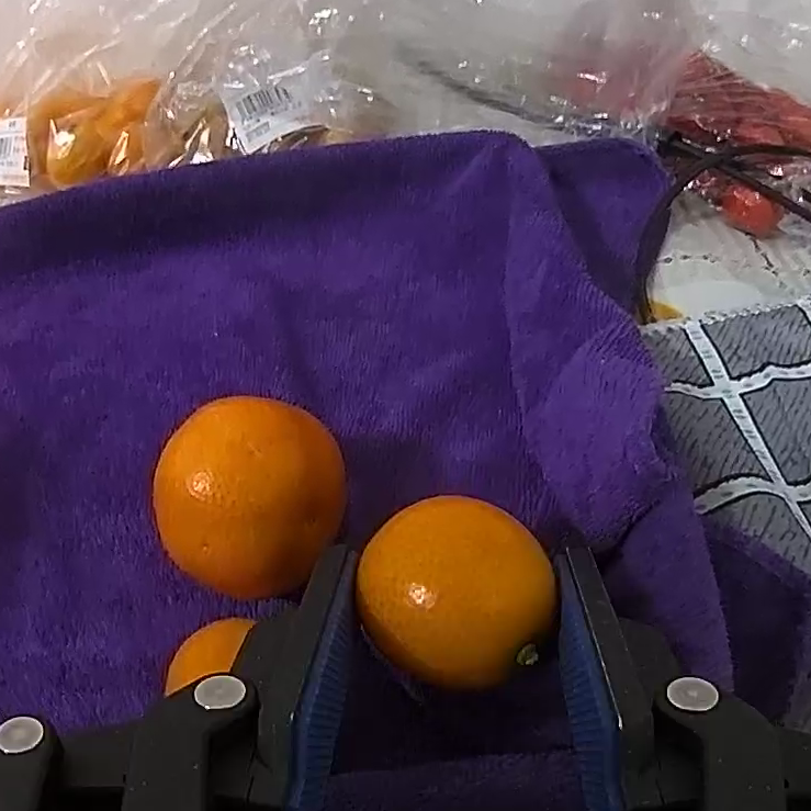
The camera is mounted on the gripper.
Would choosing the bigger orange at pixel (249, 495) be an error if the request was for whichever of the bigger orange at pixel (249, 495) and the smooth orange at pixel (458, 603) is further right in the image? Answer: yes
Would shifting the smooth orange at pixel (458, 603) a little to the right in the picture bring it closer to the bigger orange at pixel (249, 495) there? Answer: no
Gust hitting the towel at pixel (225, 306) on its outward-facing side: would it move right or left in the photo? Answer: right
